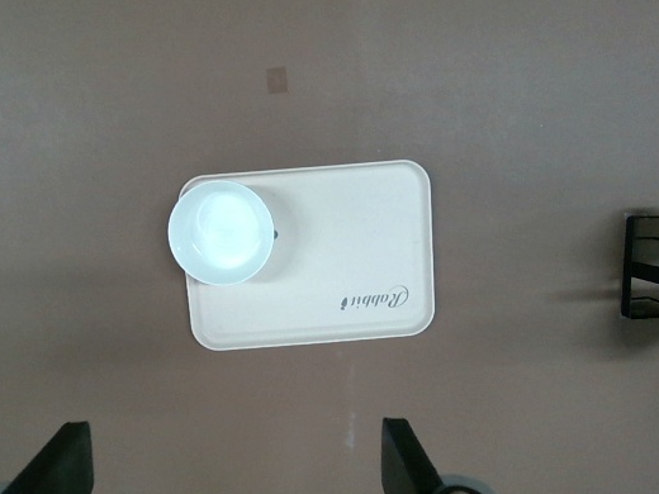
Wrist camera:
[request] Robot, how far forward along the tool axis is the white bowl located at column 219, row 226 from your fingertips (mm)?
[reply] ~429mm
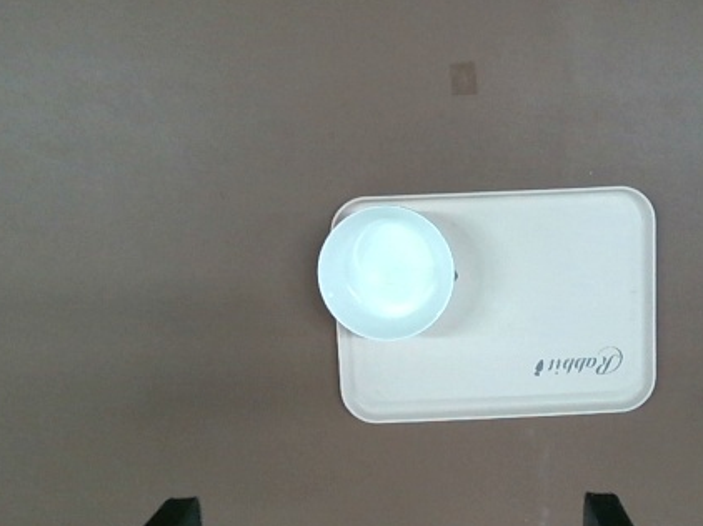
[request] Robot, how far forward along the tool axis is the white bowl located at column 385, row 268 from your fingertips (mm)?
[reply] ~439mm
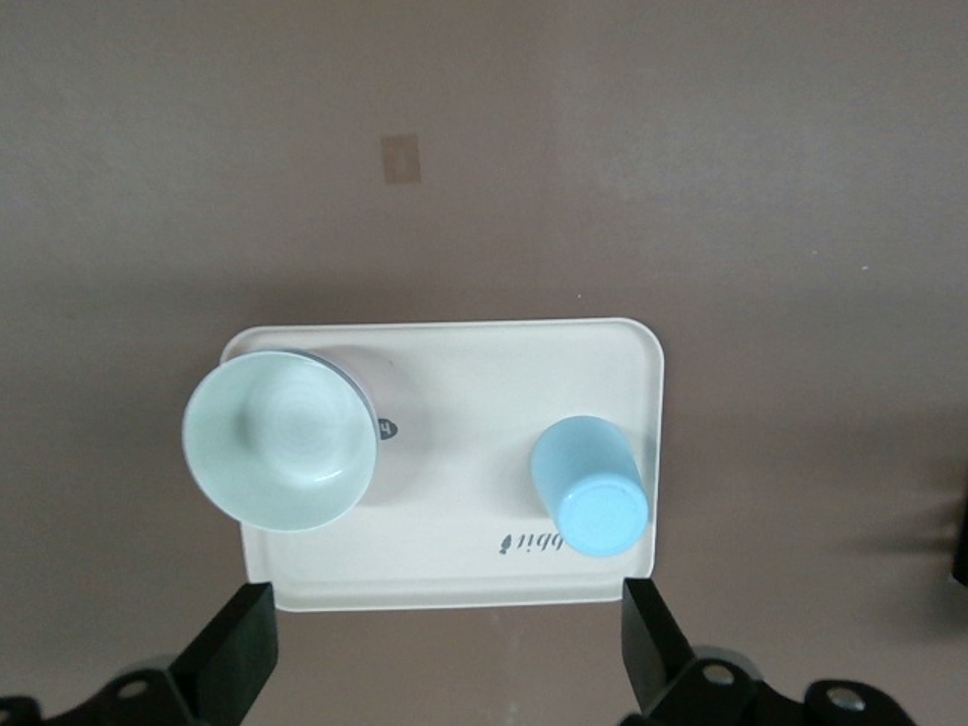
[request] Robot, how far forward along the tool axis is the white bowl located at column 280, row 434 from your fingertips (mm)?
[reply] ~237mm
